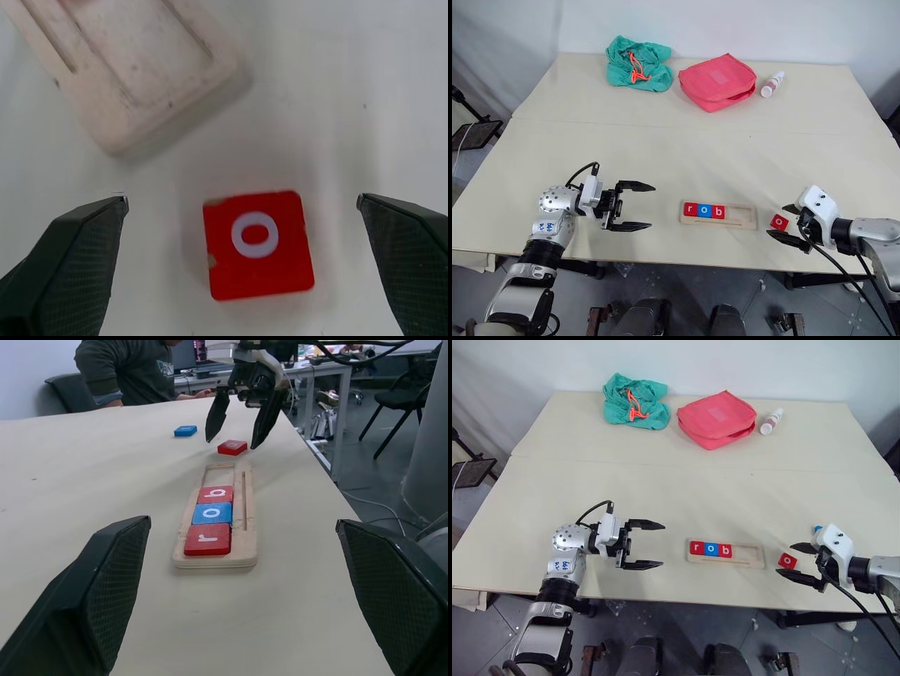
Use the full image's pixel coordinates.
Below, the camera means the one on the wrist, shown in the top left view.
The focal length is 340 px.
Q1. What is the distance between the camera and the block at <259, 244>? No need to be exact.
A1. The block at <259, 244> appears at a camera distance of 107 mm.

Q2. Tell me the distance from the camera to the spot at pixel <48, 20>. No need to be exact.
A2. The estimated depth of the spot at pixel <48, 20> from the camera is 138 mm.

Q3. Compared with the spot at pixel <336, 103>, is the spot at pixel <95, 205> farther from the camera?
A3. No.

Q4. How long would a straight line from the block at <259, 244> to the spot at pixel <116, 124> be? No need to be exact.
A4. From the block at <259, 244> to the spot at pixel <116, 124> it is 68 mm.

